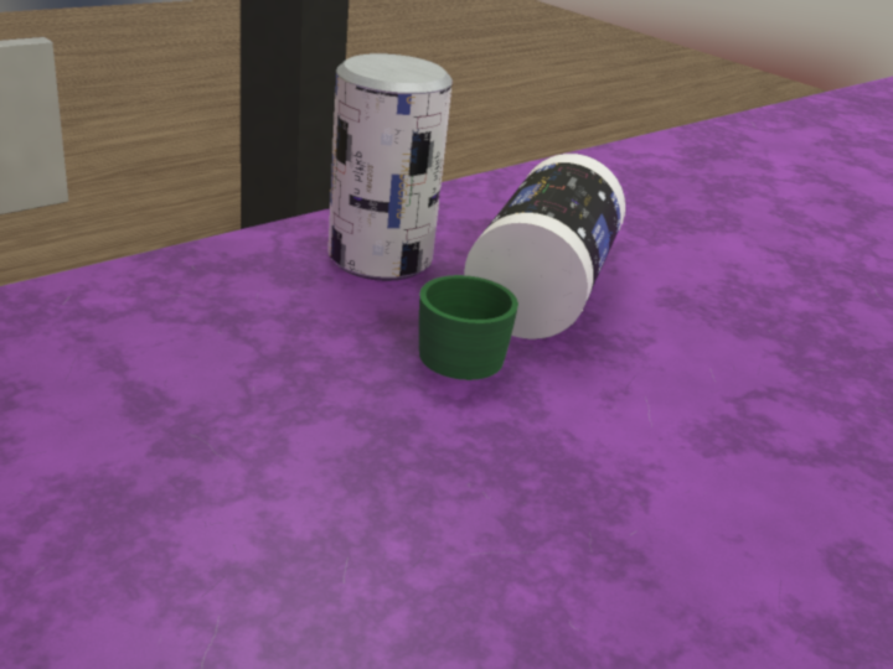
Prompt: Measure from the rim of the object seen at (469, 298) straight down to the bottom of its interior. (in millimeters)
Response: 34

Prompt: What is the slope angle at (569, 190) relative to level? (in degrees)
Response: 10

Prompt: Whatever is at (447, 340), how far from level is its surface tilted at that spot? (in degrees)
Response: 86

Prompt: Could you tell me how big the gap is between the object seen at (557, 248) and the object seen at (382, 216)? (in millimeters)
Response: 36

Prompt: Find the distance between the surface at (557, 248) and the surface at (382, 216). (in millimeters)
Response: 110

